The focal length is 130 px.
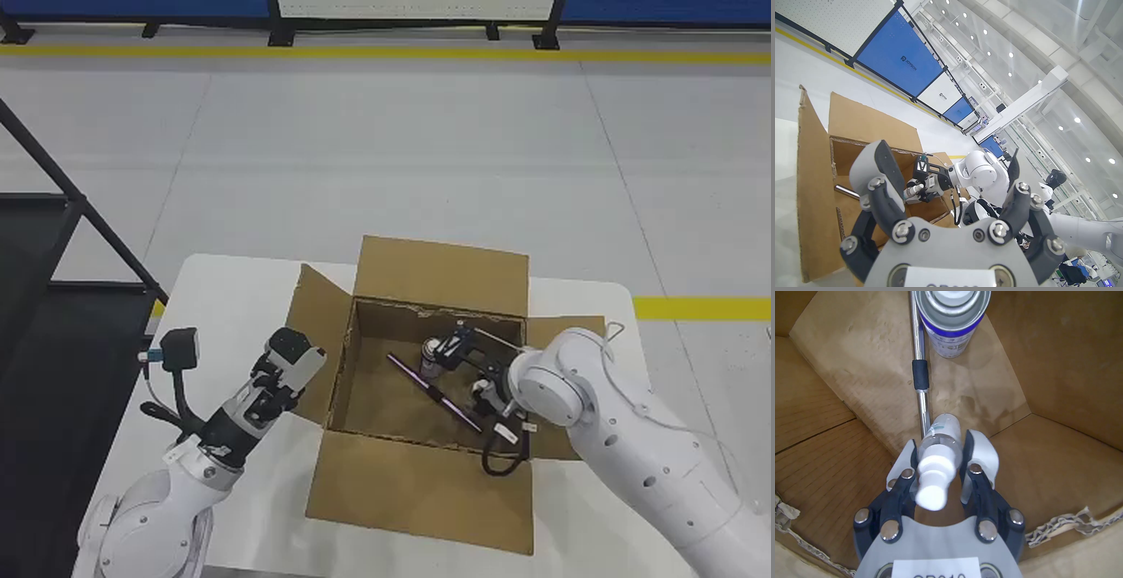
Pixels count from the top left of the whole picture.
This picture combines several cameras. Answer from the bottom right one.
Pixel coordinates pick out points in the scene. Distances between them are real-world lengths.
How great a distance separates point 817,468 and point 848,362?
139mm

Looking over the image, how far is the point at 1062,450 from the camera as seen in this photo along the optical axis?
117 millimetres

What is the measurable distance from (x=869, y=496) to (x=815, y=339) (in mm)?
219

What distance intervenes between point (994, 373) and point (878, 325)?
0.158 meters

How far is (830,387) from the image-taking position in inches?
7.17

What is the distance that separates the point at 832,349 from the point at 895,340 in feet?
0.289

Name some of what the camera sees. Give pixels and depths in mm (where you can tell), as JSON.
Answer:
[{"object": "metal rod", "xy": [920, 373], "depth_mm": 157}, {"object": "blue-and-white spray can", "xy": [951, 323]}, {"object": "small clear bottle", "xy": [944, 428]}]

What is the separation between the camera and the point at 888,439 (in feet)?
0.701

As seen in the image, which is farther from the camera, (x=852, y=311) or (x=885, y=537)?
(x=852, y=311)

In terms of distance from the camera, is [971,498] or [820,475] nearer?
[971,498]

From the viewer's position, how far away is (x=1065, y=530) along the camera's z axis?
0.076 meters

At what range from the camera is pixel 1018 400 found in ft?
0.601

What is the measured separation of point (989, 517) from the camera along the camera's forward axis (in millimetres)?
63

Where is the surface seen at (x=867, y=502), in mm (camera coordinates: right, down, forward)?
(-91, 77, 151)

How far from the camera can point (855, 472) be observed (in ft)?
0.516

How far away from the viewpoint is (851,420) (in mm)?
191

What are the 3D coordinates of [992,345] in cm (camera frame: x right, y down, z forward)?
(5.9, -11.4, 15.7)

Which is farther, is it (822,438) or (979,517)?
(822,438)
